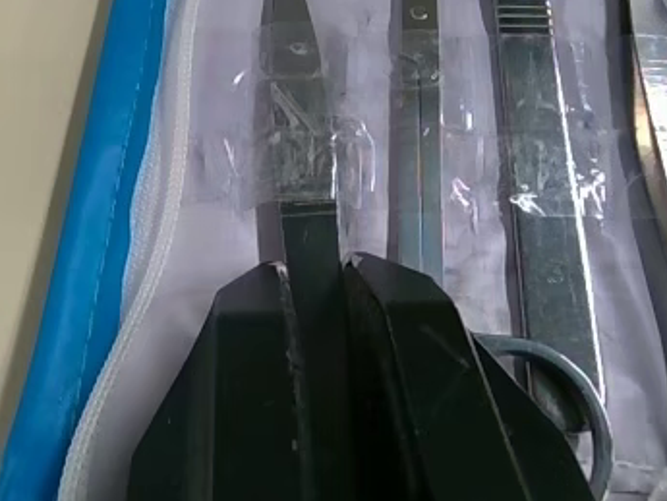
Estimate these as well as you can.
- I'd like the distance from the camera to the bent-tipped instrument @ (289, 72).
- 11.8 centimetres
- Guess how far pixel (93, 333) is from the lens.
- 10.1 centimetres
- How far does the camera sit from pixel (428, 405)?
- 6.8 centimetres
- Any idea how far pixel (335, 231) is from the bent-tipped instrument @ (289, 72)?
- 3.0 centimetres
